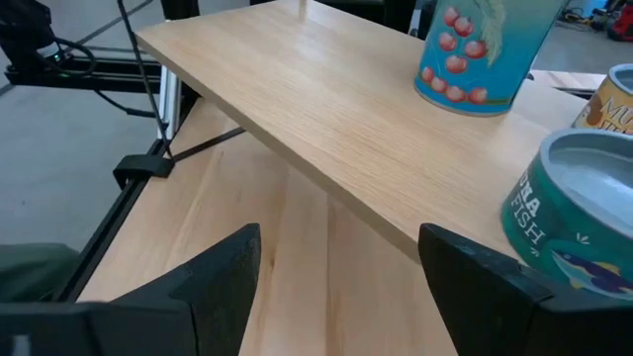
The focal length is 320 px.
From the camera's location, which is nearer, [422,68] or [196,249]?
[422,68]

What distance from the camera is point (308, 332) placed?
24.1cm

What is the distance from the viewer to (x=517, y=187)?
0.132 m

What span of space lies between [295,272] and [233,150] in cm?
18.2

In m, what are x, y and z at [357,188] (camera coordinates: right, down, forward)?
(0.020, 0.004, 0.149)

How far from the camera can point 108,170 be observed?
59.24 inches

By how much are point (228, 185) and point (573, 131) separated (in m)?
0.296

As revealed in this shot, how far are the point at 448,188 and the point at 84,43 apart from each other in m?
3.391

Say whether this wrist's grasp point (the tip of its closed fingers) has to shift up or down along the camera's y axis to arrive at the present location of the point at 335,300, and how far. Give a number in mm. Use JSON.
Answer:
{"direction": "down", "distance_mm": 79}

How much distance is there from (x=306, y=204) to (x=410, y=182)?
191 mm

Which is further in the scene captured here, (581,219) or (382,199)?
(382,199)

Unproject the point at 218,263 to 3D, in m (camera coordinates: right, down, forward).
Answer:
(-0.022, 0.019, 0.074)

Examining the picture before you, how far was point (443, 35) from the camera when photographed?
190mm

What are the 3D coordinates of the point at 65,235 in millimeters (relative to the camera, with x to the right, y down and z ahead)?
(-963, 215, 1239)

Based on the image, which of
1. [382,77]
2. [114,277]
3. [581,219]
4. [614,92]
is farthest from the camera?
[114,277]

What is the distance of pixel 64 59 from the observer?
0.489m

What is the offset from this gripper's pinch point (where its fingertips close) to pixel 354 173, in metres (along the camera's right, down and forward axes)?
(0.009, -0.022, 0.047)

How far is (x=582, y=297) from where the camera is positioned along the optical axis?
0.060 m

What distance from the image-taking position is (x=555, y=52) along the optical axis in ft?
10.117

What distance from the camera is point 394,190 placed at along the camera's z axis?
14.9 centimetres

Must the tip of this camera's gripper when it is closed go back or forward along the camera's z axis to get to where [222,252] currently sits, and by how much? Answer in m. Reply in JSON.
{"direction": "back", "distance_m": 0.028}

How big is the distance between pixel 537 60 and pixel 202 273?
12.157ft

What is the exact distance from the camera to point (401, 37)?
296 millimetres

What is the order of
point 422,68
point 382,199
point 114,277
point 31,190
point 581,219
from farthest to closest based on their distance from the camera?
point 31,190 > point 114,277 > point 422,68 > point 382,199 > point 581,219

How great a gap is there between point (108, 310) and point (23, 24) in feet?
1.933

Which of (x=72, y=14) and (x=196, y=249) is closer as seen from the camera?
(x=196, y=249)

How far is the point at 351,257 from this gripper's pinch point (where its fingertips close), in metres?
0.190
